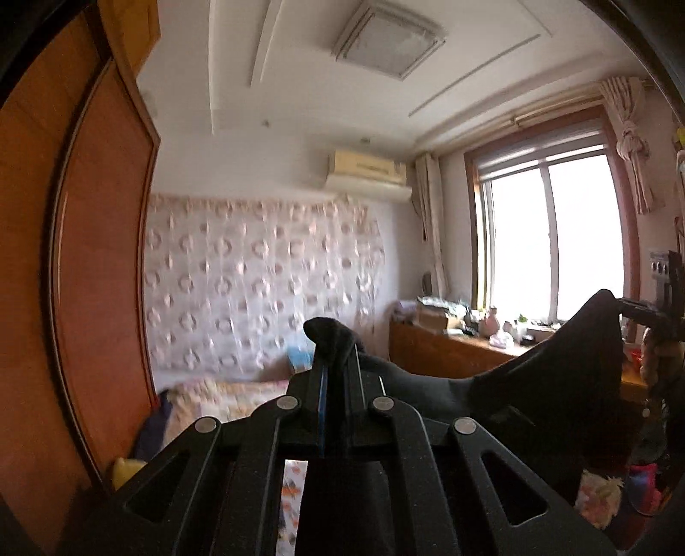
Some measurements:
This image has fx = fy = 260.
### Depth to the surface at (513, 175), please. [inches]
Approximately 67.5in.

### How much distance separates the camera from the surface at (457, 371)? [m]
1.749m, roughly.

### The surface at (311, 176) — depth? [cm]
220.0cm.

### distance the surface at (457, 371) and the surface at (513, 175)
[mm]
About 1675mm, straight-line.

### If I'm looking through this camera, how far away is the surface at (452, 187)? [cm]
226.4cm.

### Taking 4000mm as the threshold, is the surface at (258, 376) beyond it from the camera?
nope

